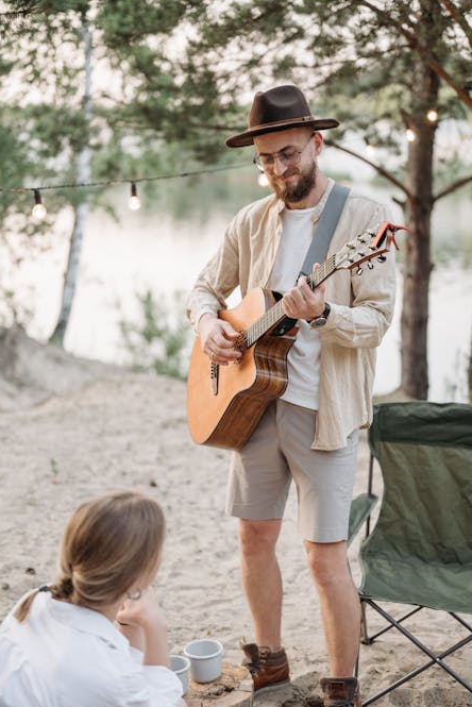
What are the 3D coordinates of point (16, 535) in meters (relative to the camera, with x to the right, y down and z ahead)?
(-1.12, 0.93, 4.21)

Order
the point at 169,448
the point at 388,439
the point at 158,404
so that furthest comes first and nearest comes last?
1. the point at 158,404
2. the point at 169,448
3. the point at 388,439

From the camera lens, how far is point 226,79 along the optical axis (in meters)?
5.75

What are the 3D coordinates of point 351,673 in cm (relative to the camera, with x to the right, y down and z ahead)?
(35, 97, 249)

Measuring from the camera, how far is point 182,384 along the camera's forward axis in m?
7.50

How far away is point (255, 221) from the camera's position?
272cm

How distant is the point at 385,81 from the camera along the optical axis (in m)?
6.24

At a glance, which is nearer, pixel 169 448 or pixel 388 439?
pixel 388 439

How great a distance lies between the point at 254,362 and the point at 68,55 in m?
5.95

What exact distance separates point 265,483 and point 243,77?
13.1ft

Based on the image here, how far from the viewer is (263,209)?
2.70 meters

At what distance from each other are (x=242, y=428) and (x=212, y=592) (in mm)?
1337

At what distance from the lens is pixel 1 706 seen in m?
1.62

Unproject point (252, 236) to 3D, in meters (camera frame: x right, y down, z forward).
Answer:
(0.05, -0.38, 2.71)

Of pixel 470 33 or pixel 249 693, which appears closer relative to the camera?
pixel 249 693

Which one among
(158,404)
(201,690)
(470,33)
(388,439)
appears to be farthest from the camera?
(158,404)

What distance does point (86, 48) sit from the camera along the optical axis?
7660 mm

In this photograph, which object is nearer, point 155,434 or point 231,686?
point 231,686

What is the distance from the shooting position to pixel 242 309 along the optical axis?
2750 mm

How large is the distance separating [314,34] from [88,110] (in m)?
2.51

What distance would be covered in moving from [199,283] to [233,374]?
458 mm

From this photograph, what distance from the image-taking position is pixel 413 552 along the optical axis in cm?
309

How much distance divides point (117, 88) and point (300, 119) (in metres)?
5.44
